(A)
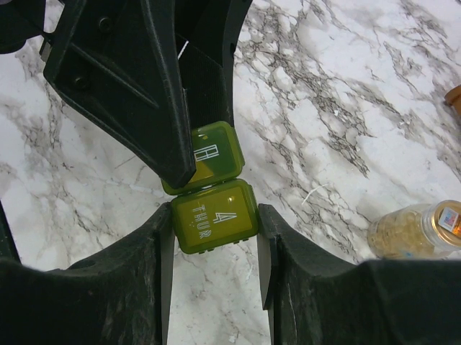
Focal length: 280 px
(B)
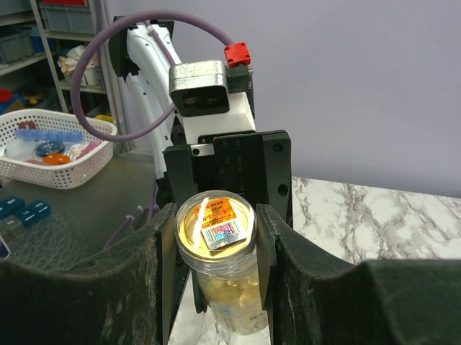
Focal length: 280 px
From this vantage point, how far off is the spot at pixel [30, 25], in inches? 83.1 inches.
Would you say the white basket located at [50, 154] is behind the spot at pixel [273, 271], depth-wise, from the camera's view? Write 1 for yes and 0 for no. 1
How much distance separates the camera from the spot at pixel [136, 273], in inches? 3.0 inches.
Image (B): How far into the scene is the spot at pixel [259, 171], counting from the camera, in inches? 9.4 inches.
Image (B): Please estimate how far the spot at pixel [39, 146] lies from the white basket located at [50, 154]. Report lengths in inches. 2.5 inches.
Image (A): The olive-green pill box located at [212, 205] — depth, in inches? 5.3 inches.
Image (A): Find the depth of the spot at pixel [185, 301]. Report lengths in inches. 11.0 inches.
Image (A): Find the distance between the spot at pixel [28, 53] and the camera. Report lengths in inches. 14.8 inches.
